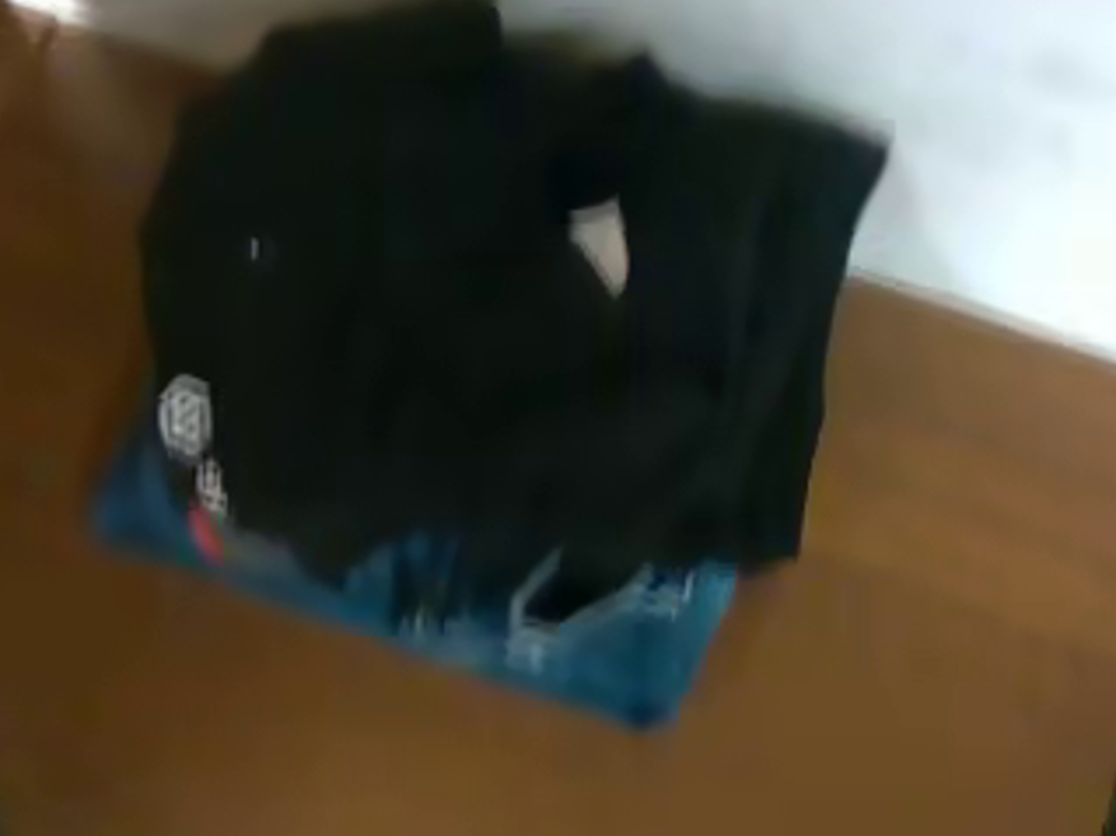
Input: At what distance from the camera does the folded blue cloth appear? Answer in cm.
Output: 46.1 cm.
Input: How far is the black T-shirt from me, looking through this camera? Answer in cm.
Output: 40.8 cm.
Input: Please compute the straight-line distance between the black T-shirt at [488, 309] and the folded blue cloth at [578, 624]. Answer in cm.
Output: 13.8 cm.
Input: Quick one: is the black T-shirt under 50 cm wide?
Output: Yes.
